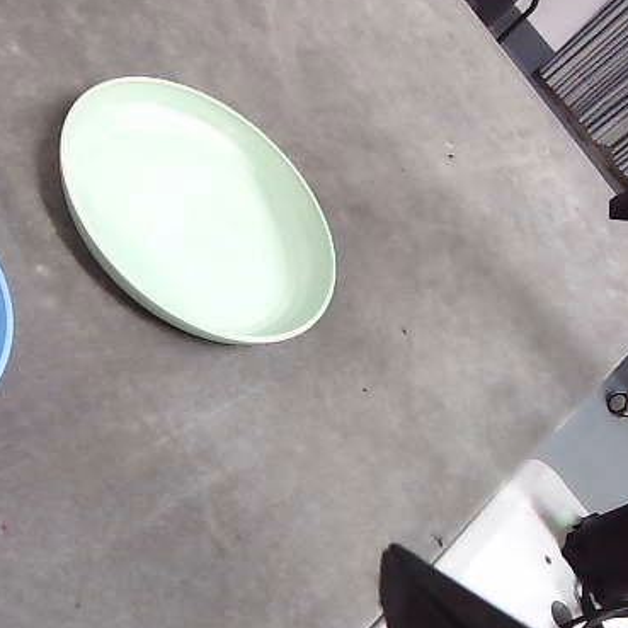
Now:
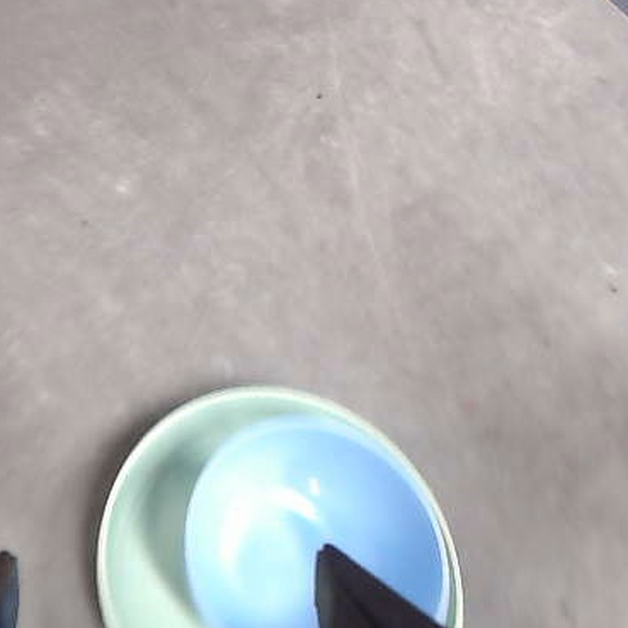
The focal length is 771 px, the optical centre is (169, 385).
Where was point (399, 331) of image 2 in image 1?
[297, 120]
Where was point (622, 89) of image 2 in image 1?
[464, 46]
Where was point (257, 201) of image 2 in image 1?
out of view
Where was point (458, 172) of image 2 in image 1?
[346, 45]
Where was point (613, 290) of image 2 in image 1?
[450, 157]
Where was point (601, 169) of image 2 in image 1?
[447, 85]
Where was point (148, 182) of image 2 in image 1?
out of view
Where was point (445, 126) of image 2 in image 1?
[338, 14]
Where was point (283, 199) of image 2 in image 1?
[216, 6]
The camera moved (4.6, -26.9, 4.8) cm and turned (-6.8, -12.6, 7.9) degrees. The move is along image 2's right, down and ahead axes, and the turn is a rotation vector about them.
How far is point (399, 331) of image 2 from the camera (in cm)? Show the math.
Same point in image 1: (297, 120)
Lens distortion: small
Without the rotation = (297, 120) rotated by (6.8, 12.6, -7.9) degrees = (443, -37)
Shift in y = -37 - 331 = -368 px
Pixels from centre = -37 - 385 = -422 px
Depth = (focal length · move down - pixels from centre · move ahead) / shift = (771 · (-26.9) - (-422) · 4.8) / (-368) = (-20739.9 - (-2025.6)) / (-368) = -18714.3 / (-368) = 50.9 cm
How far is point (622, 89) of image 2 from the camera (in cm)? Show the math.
Same point in image 1: (464, 46)
Lens distortion: small
Without the rotation = (464, 46) rotated by (6.8, 12.6, -7.9) degrees = (641, -178)
Shift in y = -178 - 89 = -267 px
Pixels from centre = -178 - 385 = -563 px
Depth = (focal length · move down - pixels from centre · move ahead) / shift = (771 · (-26.9) - (-563) · 4.8) / (-267) = (-20739.9 - (-2702.4)) / (-267) = -18037.5 / (-267) = 67.6 cm
